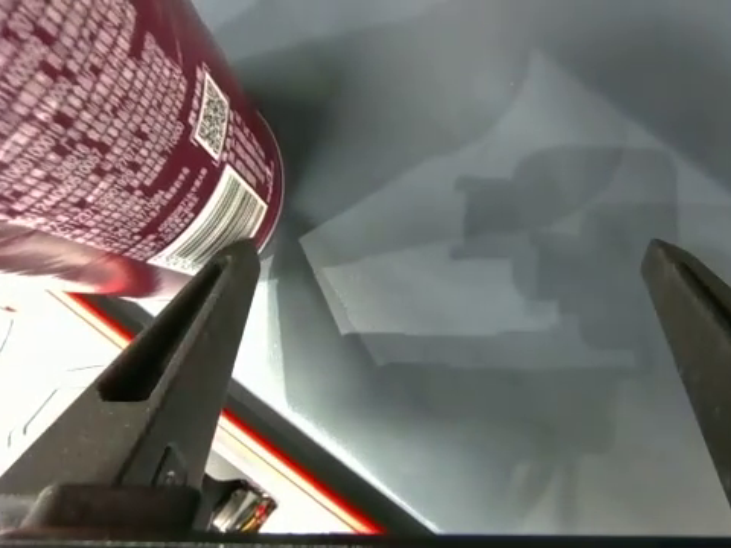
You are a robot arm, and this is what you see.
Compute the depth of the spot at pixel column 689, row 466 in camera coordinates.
5.3 in.
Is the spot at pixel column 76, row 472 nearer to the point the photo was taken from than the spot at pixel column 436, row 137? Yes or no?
Yes.
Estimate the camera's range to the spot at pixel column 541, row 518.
5.5 in.
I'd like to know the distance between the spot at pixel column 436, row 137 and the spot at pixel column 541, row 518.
4.5 in.
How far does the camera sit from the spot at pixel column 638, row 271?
5.4 in.
